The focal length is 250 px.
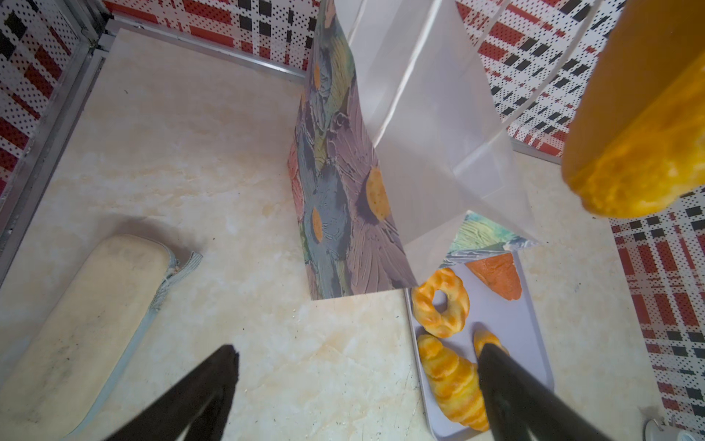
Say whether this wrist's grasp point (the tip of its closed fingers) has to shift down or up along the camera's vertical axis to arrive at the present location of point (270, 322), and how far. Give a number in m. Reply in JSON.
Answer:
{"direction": "down", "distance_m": 0.079}

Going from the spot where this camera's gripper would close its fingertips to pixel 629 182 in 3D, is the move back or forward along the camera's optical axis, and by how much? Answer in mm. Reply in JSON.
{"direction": "back", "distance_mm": 17}

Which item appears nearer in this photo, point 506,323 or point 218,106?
point 218,106

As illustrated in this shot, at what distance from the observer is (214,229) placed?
0.338m

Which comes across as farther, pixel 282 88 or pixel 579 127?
pixel 282 88

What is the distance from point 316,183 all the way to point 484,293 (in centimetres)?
37.7

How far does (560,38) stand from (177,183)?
65.5 centimetres

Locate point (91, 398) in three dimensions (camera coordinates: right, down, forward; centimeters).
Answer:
(-24.8, 15.7, 23.0)

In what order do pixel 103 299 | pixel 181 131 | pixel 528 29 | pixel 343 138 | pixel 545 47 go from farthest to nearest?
pixel 545 47, pixel 528 29, pixel 181 131, pixel 103 299, pixel 343 138

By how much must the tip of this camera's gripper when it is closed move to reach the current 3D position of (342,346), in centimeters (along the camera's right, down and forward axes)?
(-2.1, 12.0, 25.8)

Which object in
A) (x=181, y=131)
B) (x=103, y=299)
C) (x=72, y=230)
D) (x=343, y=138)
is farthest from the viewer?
(x=181, y=131)

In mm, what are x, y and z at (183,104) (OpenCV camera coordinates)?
(-263, -159, 372)

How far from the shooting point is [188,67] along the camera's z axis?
391 mm

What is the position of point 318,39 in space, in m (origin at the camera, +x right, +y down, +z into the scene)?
(-0.030, -0.129, 0.192)

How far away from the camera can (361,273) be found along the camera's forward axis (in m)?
0.176

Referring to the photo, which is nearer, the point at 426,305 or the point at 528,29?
the point at 426,305

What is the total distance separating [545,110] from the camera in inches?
23.09

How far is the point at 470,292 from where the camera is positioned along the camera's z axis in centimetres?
44.7

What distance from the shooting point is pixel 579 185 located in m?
0.091

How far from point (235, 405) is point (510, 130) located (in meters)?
0.765

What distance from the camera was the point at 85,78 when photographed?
345mm

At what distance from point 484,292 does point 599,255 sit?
0.392 metres

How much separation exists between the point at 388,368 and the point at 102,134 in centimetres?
49.2

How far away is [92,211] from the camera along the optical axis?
298 mm

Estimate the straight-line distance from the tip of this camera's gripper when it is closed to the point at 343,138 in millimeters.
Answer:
128

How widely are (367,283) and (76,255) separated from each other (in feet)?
1.136

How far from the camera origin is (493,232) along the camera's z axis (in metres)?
0.155
